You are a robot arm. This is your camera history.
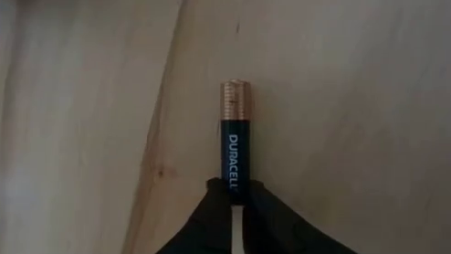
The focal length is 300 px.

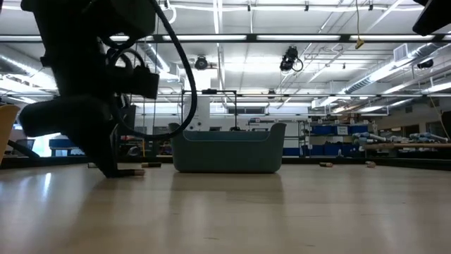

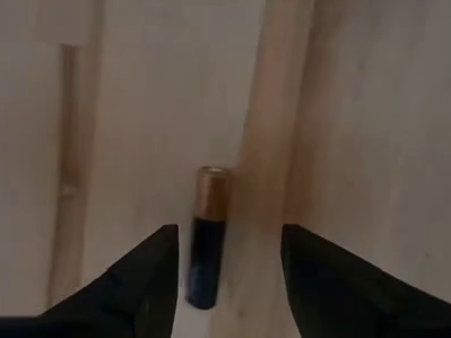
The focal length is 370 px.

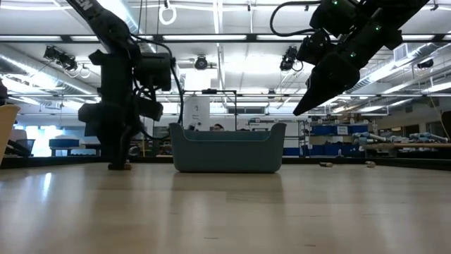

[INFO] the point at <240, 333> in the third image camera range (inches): 4.8
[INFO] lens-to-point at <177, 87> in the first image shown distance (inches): 4.5
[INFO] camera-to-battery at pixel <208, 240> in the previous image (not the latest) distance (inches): 4.3
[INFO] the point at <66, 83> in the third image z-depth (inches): 3.9
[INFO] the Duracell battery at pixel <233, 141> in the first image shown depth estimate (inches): 4.0
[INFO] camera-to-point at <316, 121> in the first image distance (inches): 4.1
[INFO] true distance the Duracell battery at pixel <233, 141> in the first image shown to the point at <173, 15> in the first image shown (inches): 2.1
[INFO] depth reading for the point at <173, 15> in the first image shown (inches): 4.5
